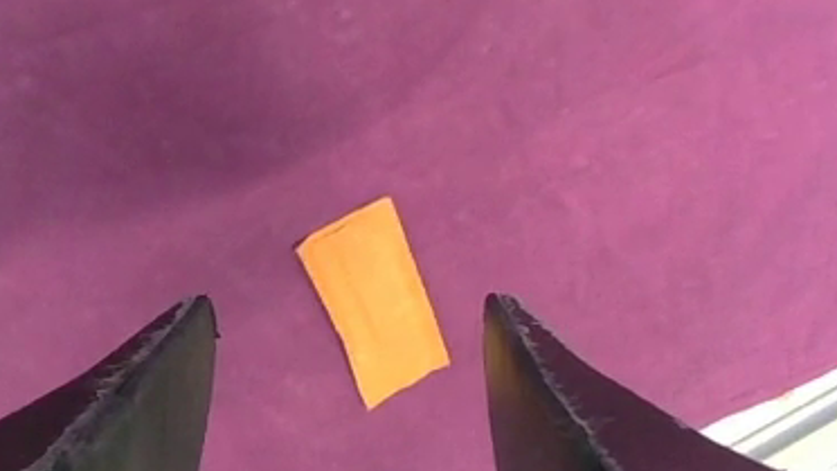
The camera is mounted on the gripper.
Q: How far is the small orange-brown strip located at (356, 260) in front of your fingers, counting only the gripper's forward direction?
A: about 3.8 cm
